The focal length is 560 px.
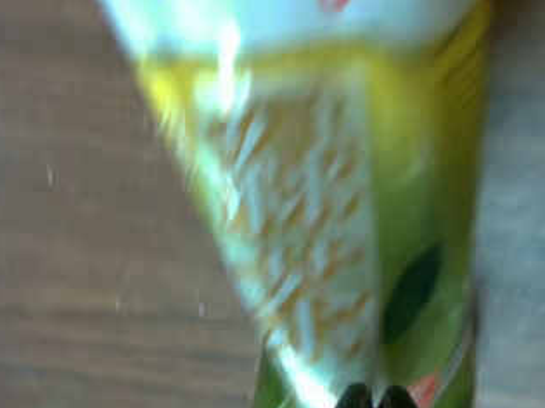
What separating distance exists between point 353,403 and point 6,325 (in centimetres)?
19.2

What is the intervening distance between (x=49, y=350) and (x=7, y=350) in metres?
0.02

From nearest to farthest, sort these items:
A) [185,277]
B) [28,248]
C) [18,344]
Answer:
[185,277]
[28,248]
[18,344]

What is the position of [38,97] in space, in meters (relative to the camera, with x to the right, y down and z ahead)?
(-0.059, -0.028, 0.158)

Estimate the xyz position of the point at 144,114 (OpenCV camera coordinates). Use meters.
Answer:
(-0.031, -0.022, 0.148)

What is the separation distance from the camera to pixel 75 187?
17.4 centimetres

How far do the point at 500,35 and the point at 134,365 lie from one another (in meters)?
0.18

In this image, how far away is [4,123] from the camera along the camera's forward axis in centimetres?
16.9

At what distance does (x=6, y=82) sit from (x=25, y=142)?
0.72 inches

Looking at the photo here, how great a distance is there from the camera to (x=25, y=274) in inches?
8.27

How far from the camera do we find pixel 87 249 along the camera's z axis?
18.9 cm

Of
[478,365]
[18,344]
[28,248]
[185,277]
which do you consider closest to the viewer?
[478,365]

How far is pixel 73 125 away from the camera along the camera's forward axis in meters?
0.16

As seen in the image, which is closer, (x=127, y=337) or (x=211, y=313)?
(x=211, y=313)

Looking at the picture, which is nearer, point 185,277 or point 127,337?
point 185,277

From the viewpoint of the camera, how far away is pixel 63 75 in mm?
151

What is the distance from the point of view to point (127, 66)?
0.464 feet

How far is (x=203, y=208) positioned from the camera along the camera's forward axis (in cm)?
15.9

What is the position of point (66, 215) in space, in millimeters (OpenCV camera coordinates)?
(-61, 3, 183)

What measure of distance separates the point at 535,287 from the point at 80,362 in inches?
6.94

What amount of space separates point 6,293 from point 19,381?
0.06 meters

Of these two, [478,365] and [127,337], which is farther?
[127,337]

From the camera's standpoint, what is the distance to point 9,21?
148 mm
